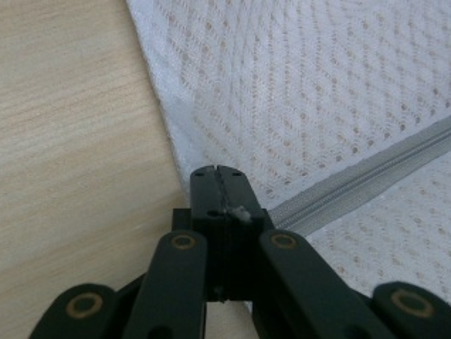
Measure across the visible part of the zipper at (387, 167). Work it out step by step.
Actual size ≈ 1.5 cm
Endpoints: (379, 152), (395, 182)
Apparent size = √((395 − 379)² + (182 − 152)²) = 34 px
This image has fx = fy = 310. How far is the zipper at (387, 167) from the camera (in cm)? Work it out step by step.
Distance = focal length × actual size / apparent size = 310 × 1.5 / 34 = 13.7 cm
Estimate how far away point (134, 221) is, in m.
0.109
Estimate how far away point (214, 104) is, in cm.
11.6
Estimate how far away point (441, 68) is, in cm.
14.4
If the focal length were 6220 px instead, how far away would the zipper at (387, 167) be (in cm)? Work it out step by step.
Distance = focal length × actual size / apparent size = 6220 × 1.5 / 34 = 274.4 cm
